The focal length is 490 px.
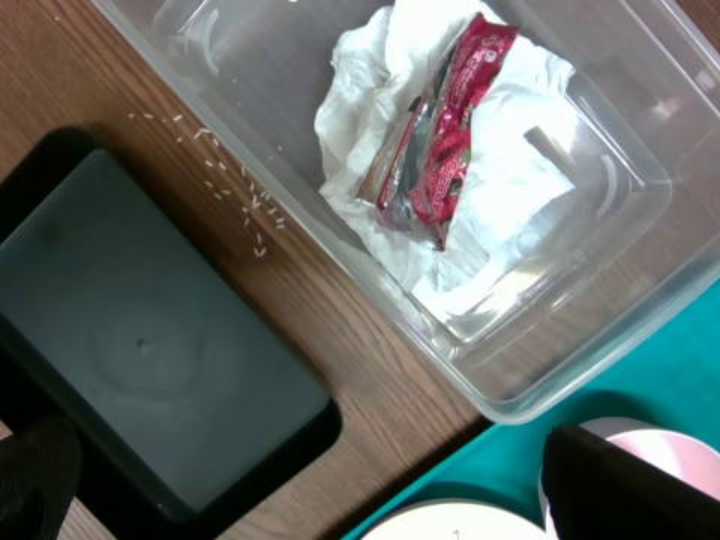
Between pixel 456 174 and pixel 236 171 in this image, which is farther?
pixel 236 171

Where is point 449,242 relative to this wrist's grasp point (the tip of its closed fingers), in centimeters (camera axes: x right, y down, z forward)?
(6.6, -5.2, 22.2)

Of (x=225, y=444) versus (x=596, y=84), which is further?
(x=225, y=444)

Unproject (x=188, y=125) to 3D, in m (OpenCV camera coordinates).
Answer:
(-0.120, -0.101, 0.329)

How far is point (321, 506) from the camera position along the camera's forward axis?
1.214 ft

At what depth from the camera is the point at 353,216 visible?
279mm

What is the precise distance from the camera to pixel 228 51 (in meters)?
0.32

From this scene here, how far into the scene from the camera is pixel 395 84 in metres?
0.28

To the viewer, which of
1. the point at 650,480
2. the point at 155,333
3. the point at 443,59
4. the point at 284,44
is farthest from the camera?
the point at 155,333

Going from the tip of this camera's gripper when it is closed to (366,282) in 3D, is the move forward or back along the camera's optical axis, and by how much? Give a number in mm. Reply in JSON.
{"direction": "forward", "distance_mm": 237}

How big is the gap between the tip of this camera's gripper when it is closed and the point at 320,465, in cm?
29.5

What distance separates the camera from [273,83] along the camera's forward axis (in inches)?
12.70

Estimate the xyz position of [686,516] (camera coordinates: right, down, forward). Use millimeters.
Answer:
(41, 31, 65)

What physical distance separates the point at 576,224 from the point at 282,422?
24.8cm

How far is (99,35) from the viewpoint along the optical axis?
1.046ft

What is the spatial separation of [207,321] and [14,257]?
153mm

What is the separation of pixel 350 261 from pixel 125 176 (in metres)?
0.17

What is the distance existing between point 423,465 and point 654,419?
0.545 feet

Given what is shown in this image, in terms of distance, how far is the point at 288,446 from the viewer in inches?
14.08

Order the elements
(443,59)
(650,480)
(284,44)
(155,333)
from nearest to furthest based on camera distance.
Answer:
(650,480) < (443,59) < (284,44) < (155,333)

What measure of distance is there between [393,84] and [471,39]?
48 millimetres

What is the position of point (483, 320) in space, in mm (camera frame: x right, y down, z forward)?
(85, 35, 347)

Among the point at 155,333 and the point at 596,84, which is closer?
the point at 596,84

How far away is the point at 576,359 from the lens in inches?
13.68

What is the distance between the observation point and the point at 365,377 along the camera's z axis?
35.7 cm

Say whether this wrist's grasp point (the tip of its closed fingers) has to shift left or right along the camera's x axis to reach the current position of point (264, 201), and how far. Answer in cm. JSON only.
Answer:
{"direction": "left", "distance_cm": 5.7}

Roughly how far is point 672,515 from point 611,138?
31.3 cm
